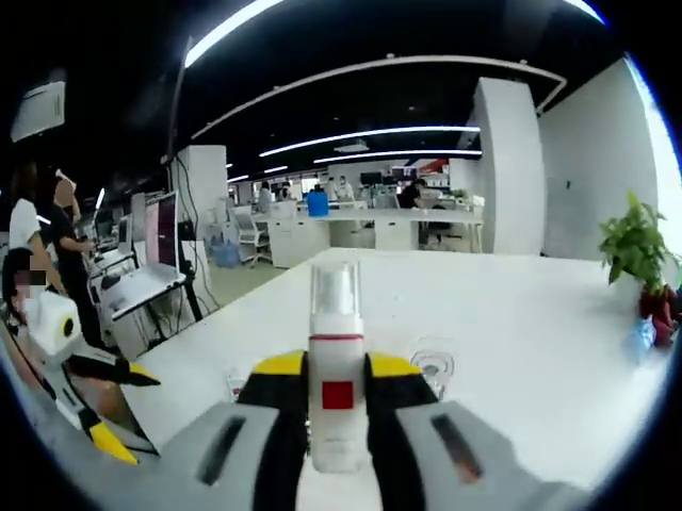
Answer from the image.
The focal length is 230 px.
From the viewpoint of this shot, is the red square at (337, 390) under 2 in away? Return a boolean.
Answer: False
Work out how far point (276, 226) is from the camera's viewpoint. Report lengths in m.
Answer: About 3.026 m
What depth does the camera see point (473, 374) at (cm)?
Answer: About 29.9 cm
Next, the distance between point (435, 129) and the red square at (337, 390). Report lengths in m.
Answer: About 5.048 m
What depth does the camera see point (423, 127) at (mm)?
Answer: About 3870 mm
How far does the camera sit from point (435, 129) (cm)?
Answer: About 385.2 cm
